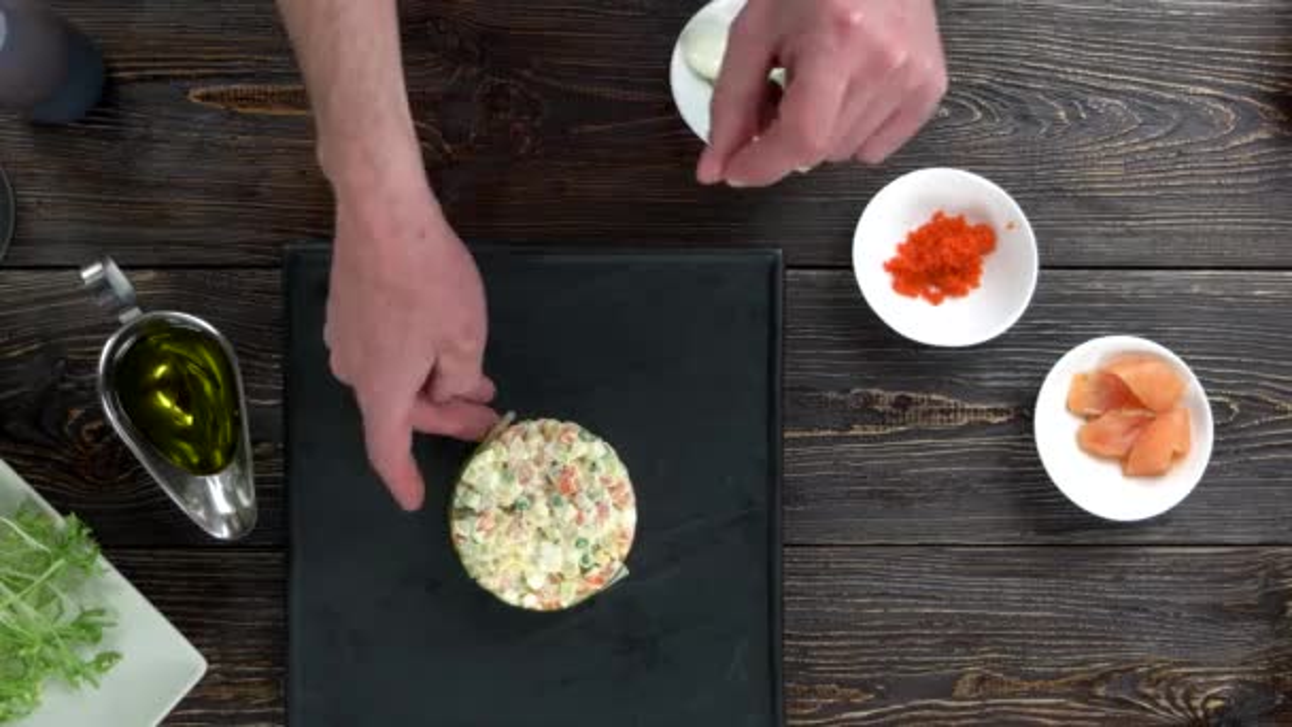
The depth of the metal object at pixel column 181, row 485 is one hundred centimetres.
The smoked salmon slice at pixel column 1148, row 379 appears at a camera distance of one hundred two centimetres.
The depth of the round salad portion at pixel column 545, row 515 is ninety-nine centimetres.
Comparing how far the surface at column 447, row 266 and the white plate at pixel column 1103, row 472 are from the camera, the farther is the white plate at pixel column 1103, row 472.
The white ceramic bowl at pixel column 997, row 264 has a depth from the camera of one hundred four centimetres.
The surface at column 1065, row 115 lies at roughly one hundred seven centimetres from the camera.
